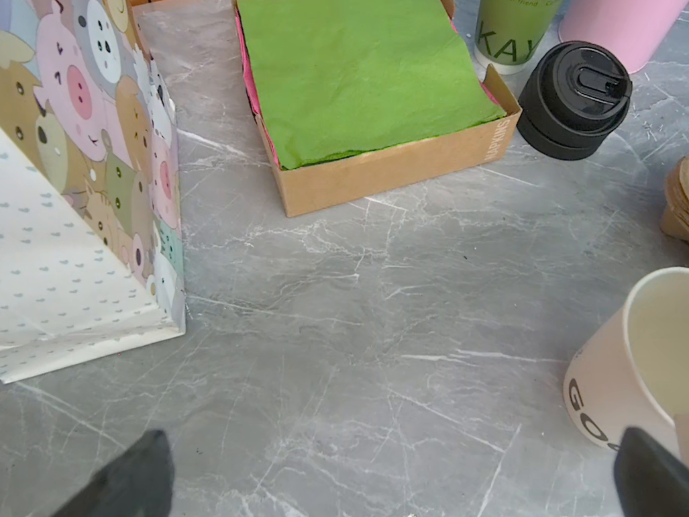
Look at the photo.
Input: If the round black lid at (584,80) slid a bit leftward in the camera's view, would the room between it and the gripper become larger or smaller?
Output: smaller
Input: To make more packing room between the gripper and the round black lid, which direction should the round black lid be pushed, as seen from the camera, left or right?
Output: right
